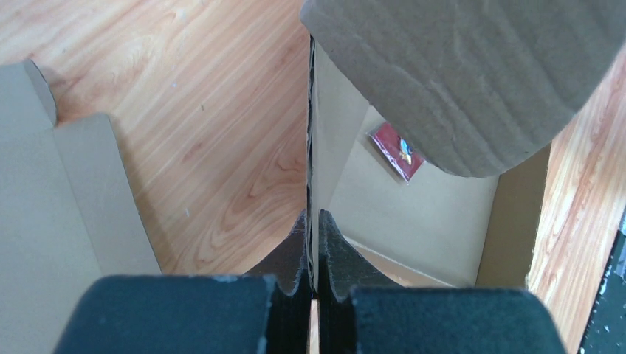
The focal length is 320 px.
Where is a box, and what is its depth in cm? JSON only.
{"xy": [72, 234], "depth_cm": 25.7}
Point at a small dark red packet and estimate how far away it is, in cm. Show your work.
Pixel: (405, 160)
Endpoints: (375, 130), (416, 171)
Size in the image = √((416 − 375)² + (171 − 130)²) = 58 px
Actual size ≈ 6.2 cm
Depth = focal length × actual size / size in the image = 320 × 6.2 / 58 = 34.2 cm
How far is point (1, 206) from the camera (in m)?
0.251
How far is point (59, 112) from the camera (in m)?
0.280
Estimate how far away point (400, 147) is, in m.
0.338
